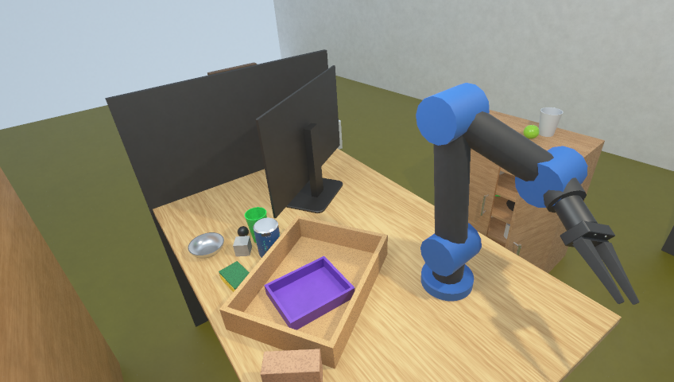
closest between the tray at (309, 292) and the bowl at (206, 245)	the tray
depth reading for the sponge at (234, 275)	1.09 m
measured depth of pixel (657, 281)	1.88 m
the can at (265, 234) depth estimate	1.12 m
